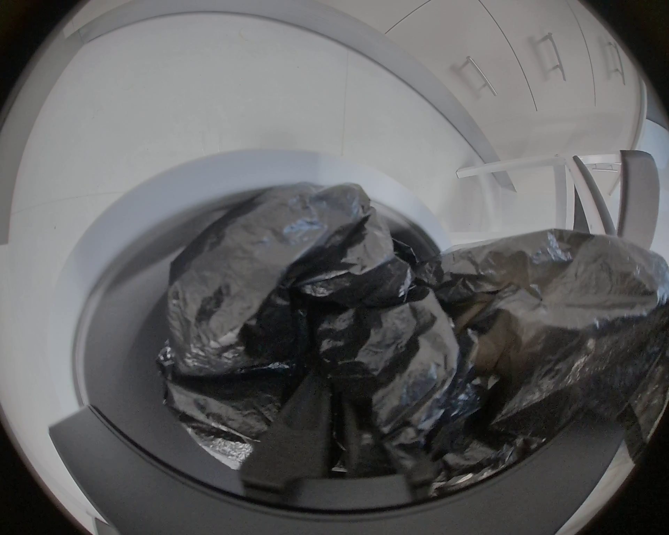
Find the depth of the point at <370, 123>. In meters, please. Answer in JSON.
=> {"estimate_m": 0.337}
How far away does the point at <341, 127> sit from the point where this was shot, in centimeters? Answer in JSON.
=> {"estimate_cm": 30.6}
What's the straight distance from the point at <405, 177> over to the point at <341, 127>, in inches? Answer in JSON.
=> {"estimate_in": 7.8}
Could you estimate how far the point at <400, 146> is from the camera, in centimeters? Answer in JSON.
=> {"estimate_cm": 38.9}
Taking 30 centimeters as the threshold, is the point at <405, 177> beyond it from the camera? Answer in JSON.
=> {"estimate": true}
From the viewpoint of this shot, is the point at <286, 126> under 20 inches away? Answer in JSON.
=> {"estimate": true}
